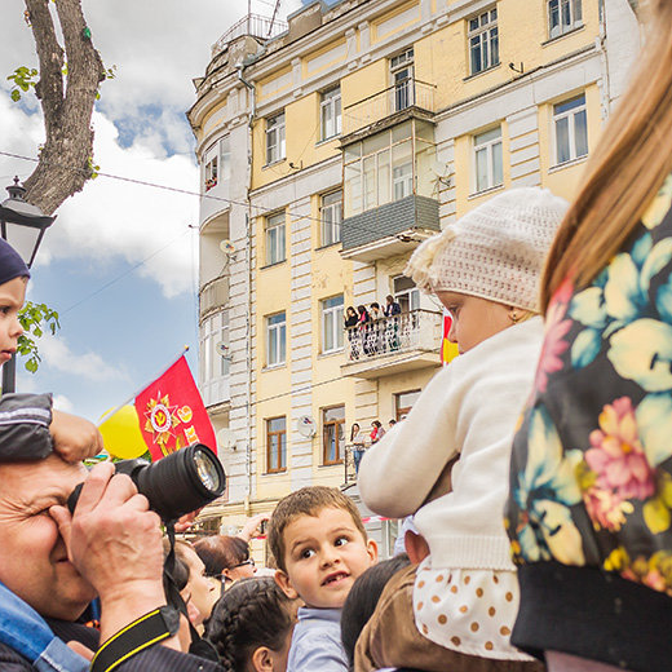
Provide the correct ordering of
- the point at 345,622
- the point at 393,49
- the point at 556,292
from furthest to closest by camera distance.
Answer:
the point at 393,49 → the point at 345,622 → the point at 556,292

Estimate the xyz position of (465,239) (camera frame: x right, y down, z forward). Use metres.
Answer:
(0.29, -0.22, 2.21)

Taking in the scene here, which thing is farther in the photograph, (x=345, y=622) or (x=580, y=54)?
(x=580, y=54)

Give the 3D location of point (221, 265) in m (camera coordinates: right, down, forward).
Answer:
(-3.33, -2.05, 28.19)

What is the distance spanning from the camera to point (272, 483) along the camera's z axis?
80.0 ft

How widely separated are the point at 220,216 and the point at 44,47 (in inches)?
857

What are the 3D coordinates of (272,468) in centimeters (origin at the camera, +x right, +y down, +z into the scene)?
(-164, 339, 2471)

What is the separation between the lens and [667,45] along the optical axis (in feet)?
3.41

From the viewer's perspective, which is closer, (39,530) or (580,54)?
(39,530)

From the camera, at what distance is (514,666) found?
177 centimetres

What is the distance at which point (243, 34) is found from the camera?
89.7 feet

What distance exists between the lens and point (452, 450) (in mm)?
2037

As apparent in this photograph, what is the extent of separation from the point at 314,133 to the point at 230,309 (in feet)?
17.2

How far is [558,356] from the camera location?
968 mm

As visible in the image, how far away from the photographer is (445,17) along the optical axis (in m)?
22.8

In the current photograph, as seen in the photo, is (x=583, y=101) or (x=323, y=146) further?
(x=323, y=146)

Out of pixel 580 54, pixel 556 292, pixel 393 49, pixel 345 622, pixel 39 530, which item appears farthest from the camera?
pixel 393 49

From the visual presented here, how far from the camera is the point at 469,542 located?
1.83 metres

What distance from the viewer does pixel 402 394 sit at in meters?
22.6

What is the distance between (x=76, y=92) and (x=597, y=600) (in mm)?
5667

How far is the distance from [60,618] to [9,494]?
1.03 ft

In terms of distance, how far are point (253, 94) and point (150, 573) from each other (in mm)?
25875

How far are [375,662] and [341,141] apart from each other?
22.6 meters
